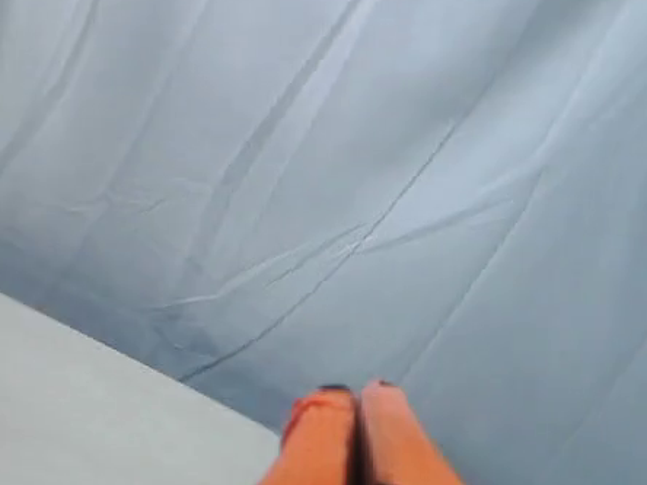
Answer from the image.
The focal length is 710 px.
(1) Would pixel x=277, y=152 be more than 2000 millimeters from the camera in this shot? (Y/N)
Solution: N
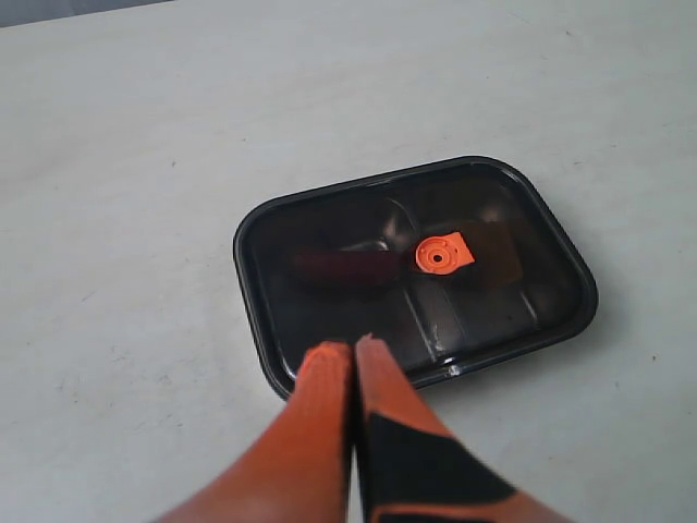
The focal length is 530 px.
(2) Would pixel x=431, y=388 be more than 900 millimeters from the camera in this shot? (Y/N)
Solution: N
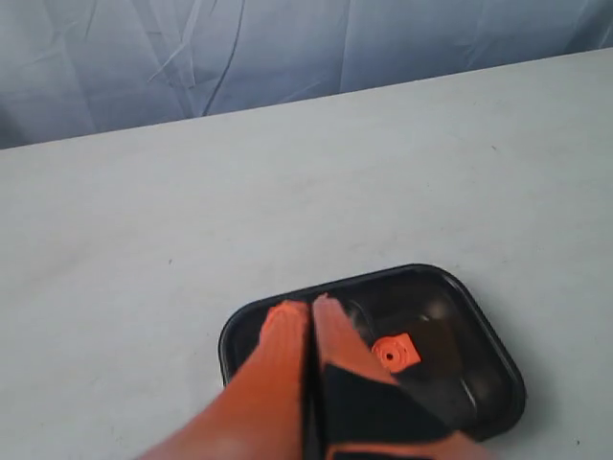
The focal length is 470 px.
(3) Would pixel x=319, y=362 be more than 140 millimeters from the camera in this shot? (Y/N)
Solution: N
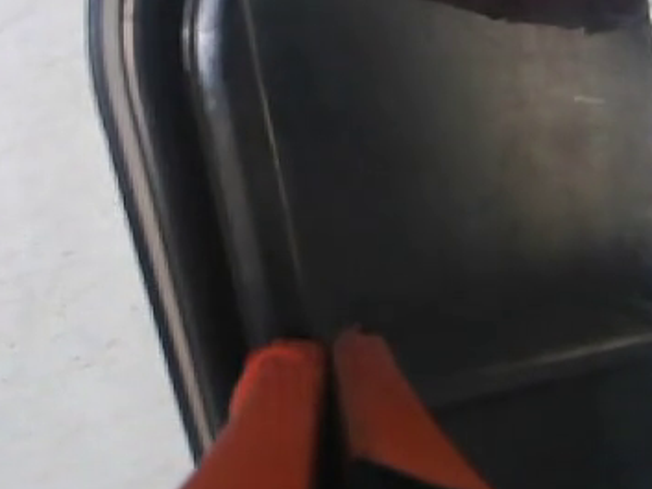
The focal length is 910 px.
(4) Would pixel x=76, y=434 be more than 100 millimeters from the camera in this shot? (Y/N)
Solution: Y
